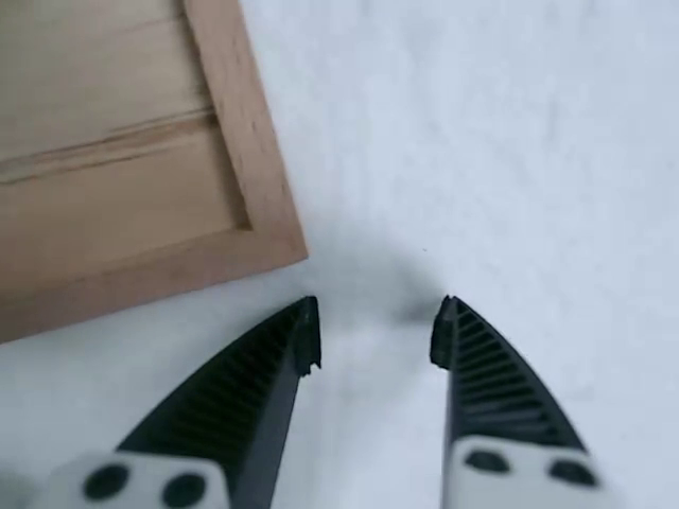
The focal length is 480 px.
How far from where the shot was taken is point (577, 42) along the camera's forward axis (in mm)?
116

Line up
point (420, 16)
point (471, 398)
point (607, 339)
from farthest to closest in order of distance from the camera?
point (607, 339), point (420, 16), point (471, 398)

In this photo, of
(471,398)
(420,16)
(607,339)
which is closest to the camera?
(471,398)

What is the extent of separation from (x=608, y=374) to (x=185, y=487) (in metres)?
0.126

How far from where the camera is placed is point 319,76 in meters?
0.111

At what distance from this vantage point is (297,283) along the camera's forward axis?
12.4 centimetres

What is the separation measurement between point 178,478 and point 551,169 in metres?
0.109

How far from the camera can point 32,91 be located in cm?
10.2

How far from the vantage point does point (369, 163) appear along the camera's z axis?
0.118 metres

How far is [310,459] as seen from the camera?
138 mm

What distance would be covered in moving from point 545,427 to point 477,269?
5.3 cm

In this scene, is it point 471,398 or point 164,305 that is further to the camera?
point 164,305

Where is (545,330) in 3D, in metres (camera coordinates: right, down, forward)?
(0.060, 0.024, 0.137)

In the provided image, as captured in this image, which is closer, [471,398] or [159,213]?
[471,398]

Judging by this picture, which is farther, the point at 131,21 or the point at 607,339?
the point at 607,339

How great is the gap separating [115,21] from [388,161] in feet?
0.220

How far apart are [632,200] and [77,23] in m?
0.141

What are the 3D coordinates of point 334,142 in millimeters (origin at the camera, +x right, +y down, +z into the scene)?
(0, -25, 115)

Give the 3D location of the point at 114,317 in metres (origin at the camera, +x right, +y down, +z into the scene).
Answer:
(-0.054, 0.017, 0.120)

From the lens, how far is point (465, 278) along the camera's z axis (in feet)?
0.426

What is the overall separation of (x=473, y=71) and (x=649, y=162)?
5.5cm

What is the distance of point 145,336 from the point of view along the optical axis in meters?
0.122

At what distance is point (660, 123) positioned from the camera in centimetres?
12.5
